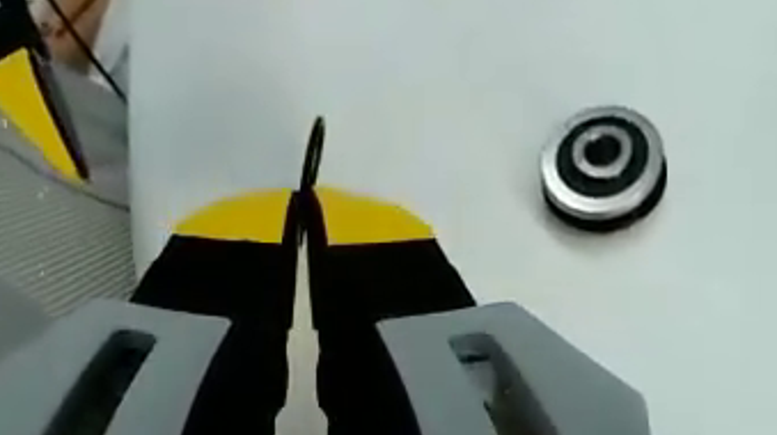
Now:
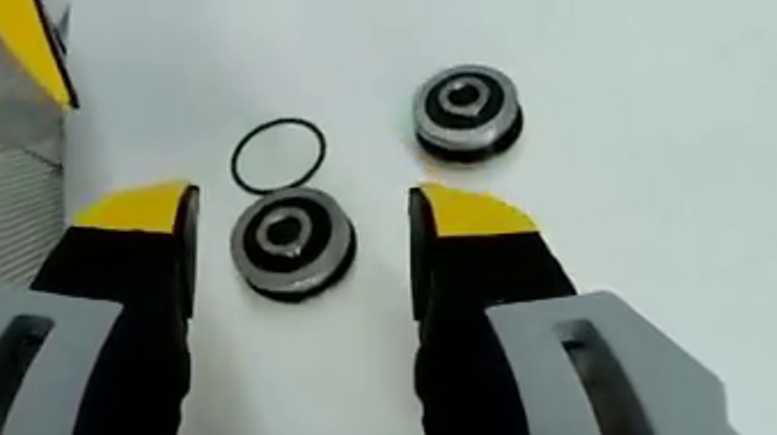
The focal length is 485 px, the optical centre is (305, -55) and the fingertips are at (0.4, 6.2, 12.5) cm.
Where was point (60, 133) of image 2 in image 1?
[125, 174]
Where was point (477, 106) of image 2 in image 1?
[620, 165]
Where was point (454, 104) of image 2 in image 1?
[593, 163]
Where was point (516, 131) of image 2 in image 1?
[661, 188]
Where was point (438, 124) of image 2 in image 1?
[573, 189]
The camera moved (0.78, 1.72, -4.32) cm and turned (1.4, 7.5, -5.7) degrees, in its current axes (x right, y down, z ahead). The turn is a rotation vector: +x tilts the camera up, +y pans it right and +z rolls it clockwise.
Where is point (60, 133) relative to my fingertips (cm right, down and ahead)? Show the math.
Match in image 1: (125, 174)
Lens distortion: too large to triangulate
Depth by eye ≈ 25.4 cm
Right of the camera ≈ -15.0 cm
Down from the camera ≈ 11.5 cm
Offset = (right, down, depth) - fingertips = (-15.0, 11.5, 25.4) - (0.4, 6.2, 12.5) = (-15.4, 5.3, 12.9) cm
Would closing now pinch that exact spot? no
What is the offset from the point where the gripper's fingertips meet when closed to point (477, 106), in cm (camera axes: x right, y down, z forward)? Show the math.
Match in image 1: (620, 165)
Lens distortion: too large to triangulate
Depth by eye ≈ 16.5 cm
Right of the camera ≈ 6.4 cm
Down from the camera ≈ 6.0 cm
Offset = (right, down, depth) - fingertips = (6.4, 6.0, 16.5) - (0.4, 6.2, 12.5) = (6.0, -0.2, 4.0) cm
Would closing now pinch that exact spot? no
